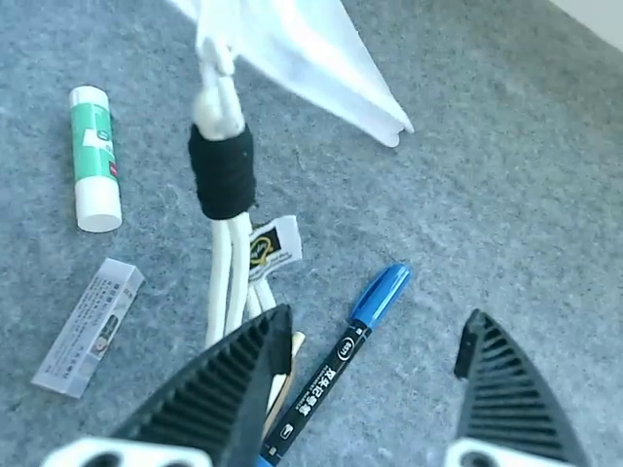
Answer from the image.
Give the depth of the spot at pixel (73, 207) relative to the camera. Tell me briefly.
Answer:
Looks like 0.229 meters.
How far apart, point to point, are the blue marker near (341, 356) and the spot at pixel (173, 401)? Tell me briefly.
Answer:
0.131 meters
Checking: how far is the blue marker near (341, 356) from my camera right now? Tell me briefly.
Answer:
0.209 meters, roughly.
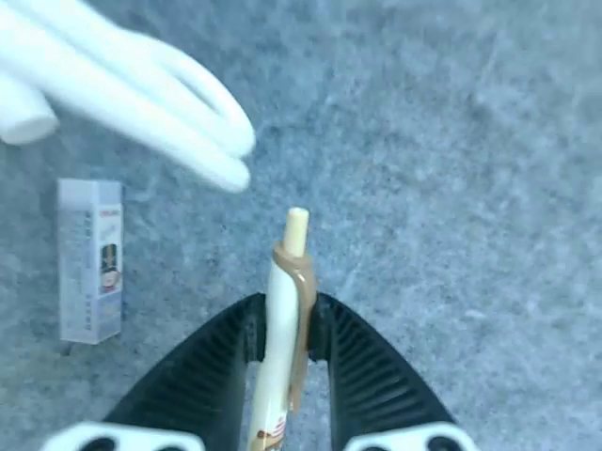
Give the depth of the cream pen near (277, 356) relative to the camera. Tell me briefly.
Answer:
Looks like 0.124 meters.
How far apart, point to point, are the small box near (90, 258) and the cream pen near (277, 356)? Tell me briefly.
Answer:
0.080 meters
Checking: how far is the small box near (90, 258) from my camera right now? Tell me briefly.
Answer:
0.153 meters, roughly.
